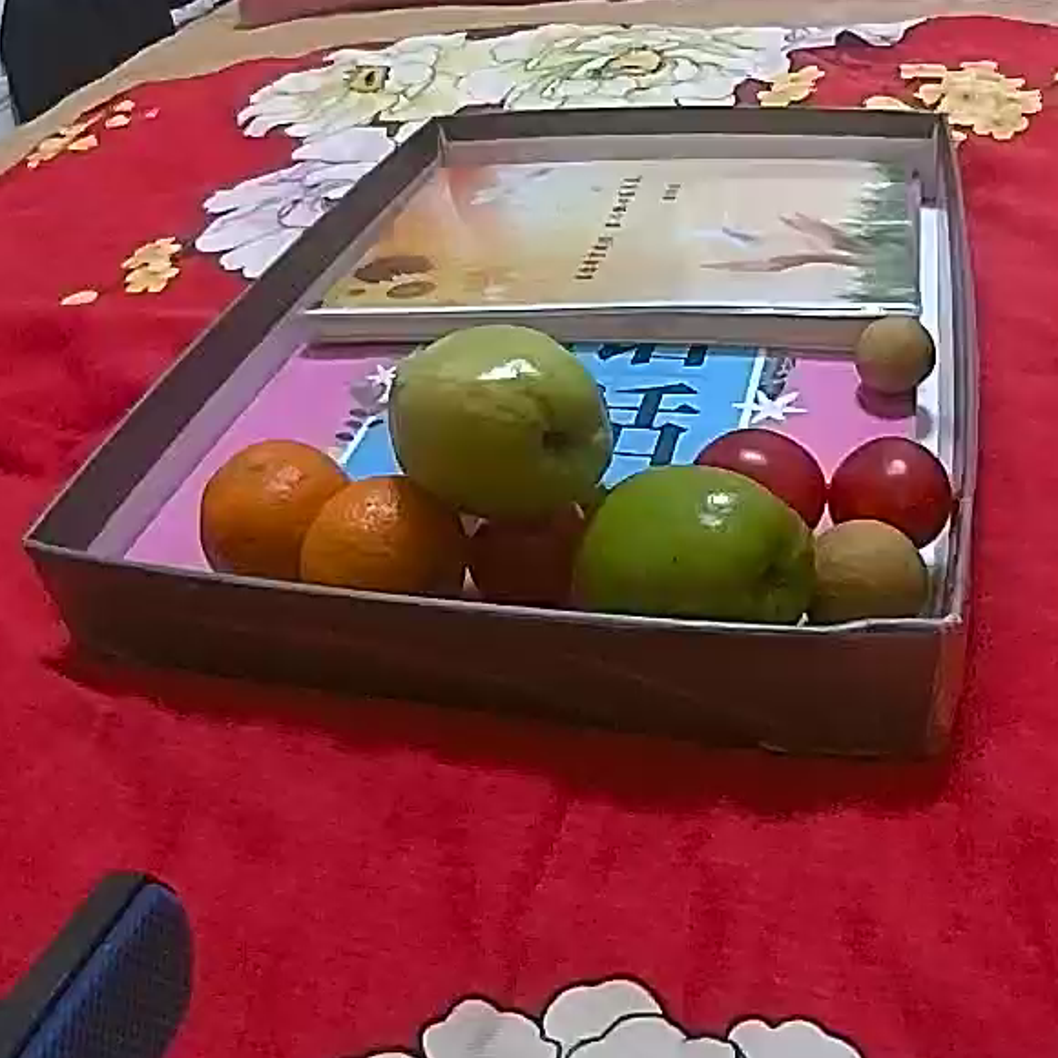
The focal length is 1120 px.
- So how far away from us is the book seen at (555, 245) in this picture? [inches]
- The camera is 15.5 inches from the book seen at (555, 245).
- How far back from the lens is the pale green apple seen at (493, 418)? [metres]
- Somewhere near 0.219 metres.
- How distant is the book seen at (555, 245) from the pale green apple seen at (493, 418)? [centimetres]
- Roughly 19.5 centimetres.
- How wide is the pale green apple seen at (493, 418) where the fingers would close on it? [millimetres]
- I'd say 45 millimetres.
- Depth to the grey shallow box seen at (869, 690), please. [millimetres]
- Maybe 213 millimetres.
